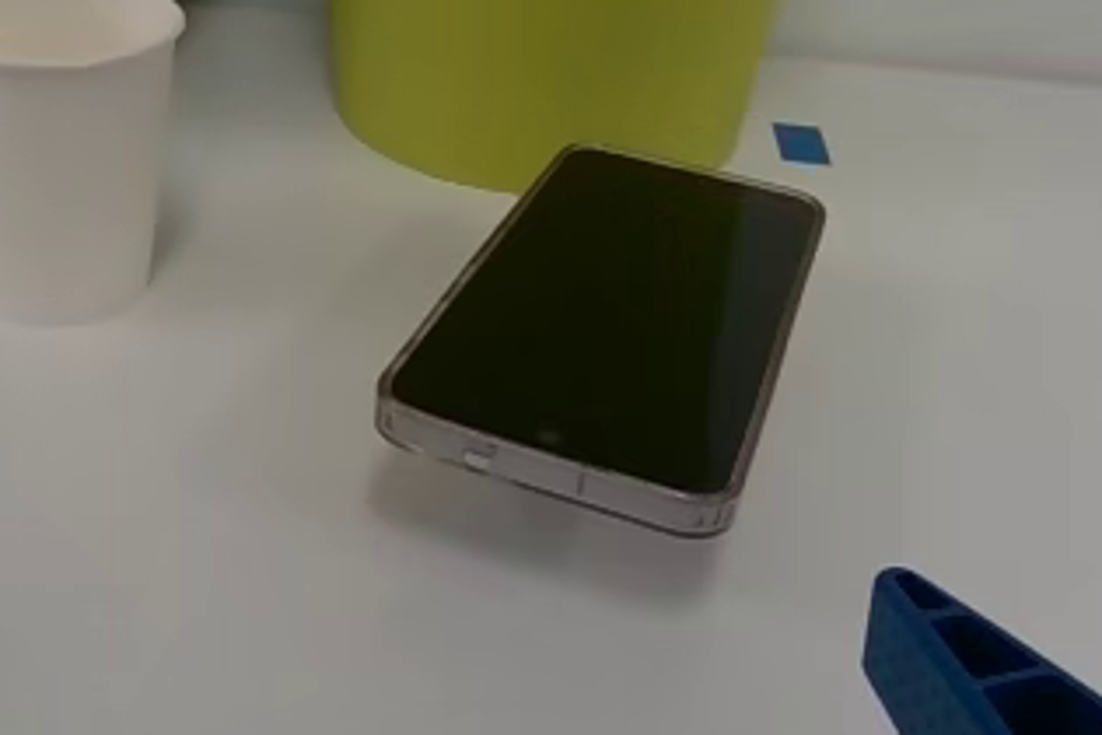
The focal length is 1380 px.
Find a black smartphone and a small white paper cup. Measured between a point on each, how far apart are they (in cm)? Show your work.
Black smartphone: pixel (631, 337), depth: about 32.5 cm
Small white paper cup: pixel (50, 120), depth: about 34.9 cm
Gap across the image: about 15.2 cm
Depth gap = 34.9 - 32.5 = 2.4 cm
Straight-line distance = sqrt(gap across the image^2 + depth gap^2) = sqrt(15.2^2 + 2.4^2) = 15.4 cm
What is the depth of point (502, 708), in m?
0.272
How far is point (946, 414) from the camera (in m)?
0.374
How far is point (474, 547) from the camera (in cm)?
31.4
